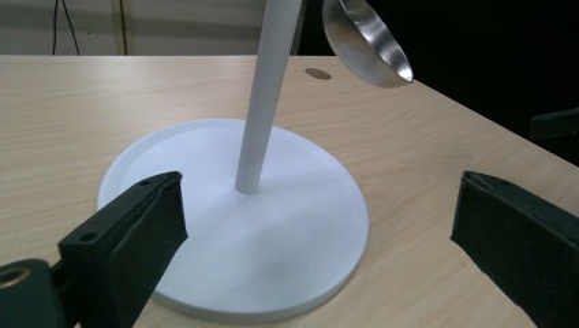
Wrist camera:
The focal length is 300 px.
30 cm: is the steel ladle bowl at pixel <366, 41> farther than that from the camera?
Nope.
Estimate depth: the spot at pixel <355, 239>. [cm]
Close to 23 cm.
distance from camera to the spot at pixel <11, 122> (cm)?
I'd estimate 26 cm.
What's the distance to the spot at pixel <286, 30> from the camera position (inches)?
Somewhere near 6 in.
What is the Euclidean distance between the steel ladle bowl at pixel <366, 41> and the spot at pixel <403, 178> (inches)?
roughly 9 in
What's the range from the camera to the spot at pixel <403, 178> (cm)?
Roughly 33 cm.
